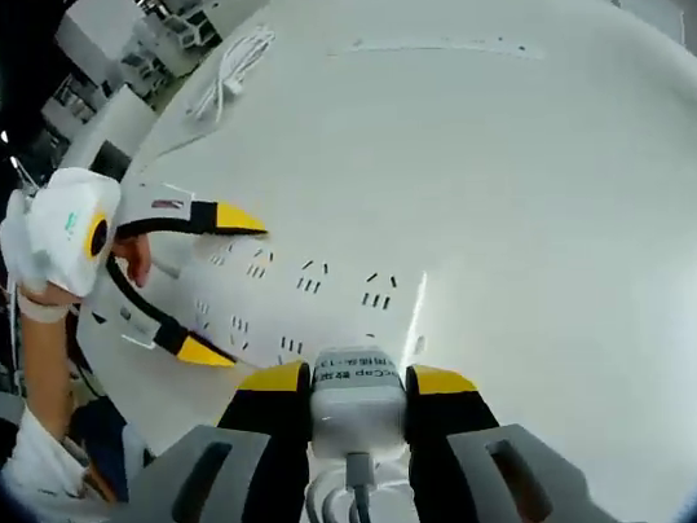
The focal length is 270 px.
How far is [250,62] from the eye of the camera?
1.172 ft

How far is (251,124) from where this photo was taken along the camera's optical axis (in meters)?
0.299

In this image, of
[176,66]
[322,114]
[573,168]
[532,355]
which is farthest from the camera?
[176,66]

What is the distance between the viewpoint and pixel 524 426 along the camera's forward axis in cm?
12.8

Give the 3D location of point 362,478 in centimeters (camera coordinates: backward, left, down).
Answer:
(-6.9, -0.4, 7.2)

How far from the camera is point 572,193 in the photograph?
0.522 ft

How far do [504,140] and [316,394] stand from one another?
233 mm

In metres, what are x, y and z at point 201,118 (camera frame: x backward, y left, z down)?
(-0.360, 0.248, -0.233)

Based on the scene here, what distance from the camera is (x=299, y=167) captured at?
0.247 meters

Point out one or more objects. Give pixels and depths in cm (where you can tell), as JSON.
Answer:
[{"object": "white charger", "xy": [358, 396], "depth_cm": 8.5}, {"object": "power strip", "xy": [320, 288], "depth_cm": 17.1}, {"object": "coiled white cable", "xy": [232, 70]}]

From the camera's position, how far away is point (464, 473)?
44 millimetres

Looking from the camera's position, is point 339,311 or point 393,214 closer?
point 339,311

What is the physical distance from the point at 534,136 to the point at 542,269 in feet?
0.405

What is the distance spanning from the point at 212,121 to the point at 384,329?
0.390 meters

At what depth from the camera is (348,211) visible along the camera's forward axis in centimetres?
21.5

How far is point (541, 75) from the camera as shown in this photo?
196mm

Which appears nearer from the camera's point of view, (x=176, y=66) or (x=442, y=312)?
(x=442, y=312)

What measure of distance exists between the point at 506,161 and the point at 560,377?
17.0cm
